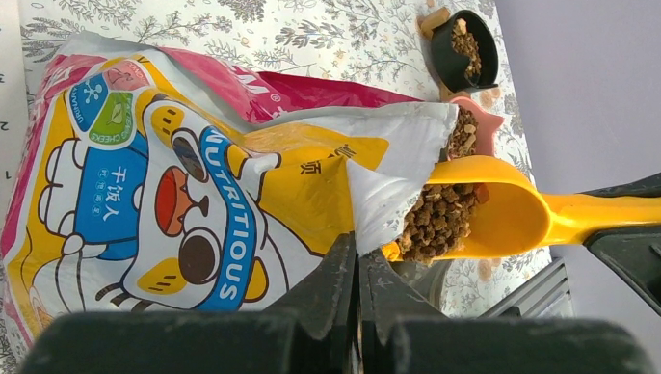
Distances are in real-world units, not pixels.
Judging from the image, how far is the spot at pixel (x=565, y=145) from the spot at pixel (x=638, y=121)? 12.9 centimeters.
Which sits in front relative to the camera, the spot at pixel (x=393, y=56) or the spot at pixel (x=579, y=59)? The spot at pixel (x=393, y=56).
I need to know which of the spot at pixel (x=565, y=145) and the spot at pixel (x=196, y=181) is farther from the camera. The spot at pixel (x=565, y=145).
What is the depth separation between the spot at pixel (x=511, y=205) and the spot at pixel (x=638, y=121), the farther of the two? 46.2 centimeters.
What's the distance to the spot at pixel (x=513, y=235) from the camera position? 22.0 centimeters.
What is the distance between the spot at pixel (x=513, y=235) and the spot at pixel (x=579, y=59), measured point to point? 67.2 centimeters.
I'm wondering how far the spot at pixel (x=511, y=205) is from the spot at pixel (x=196, y=181). 15.7 centimeters.
